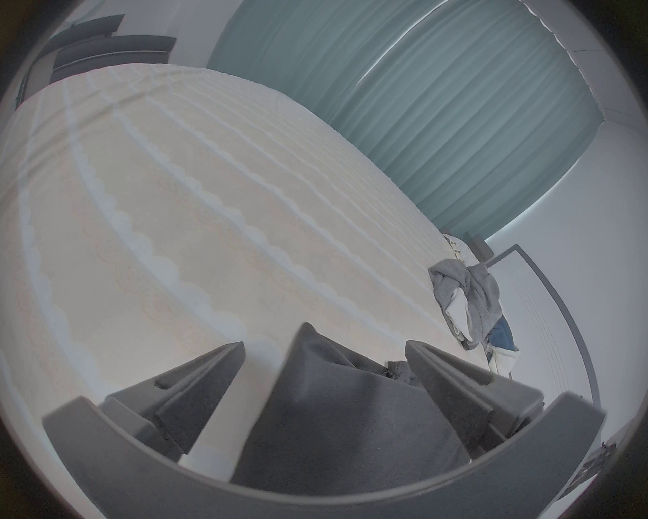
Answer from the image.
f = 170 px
(1) If I'm looking through this camera, how far away is point (231, 142)? Report lengths in centimeters.
Solution: 21.3
(2) Of the two, point (312, 271) and point (208, 341), which one is farther back?
Solution: point (312, 271)
(3) What's the distance from my viewpoint to point (321, 225)? Report lengths in centimeters.
Solution: 22.8
(4) How distant is point (231, 142) from point (382, 116)? Report lengths in centimeters.
Solution: 134.7
